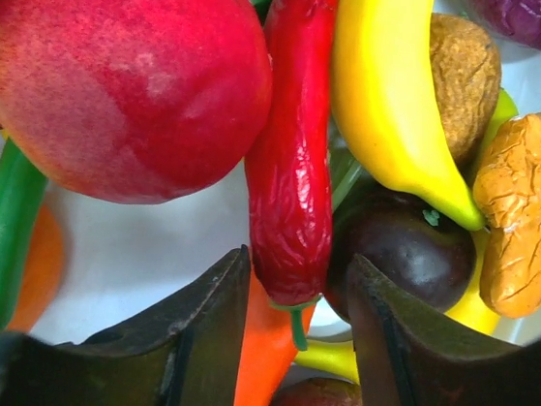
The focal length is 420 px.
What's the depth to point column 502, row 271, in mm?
138 millimeters
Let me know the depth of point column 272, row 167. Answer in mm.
136 millimeters
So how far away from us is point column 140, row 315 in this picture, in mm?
93 millimeters
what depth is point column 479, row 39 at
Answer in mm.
154 millimeters
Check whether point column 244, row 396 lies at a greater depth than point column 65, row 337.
no
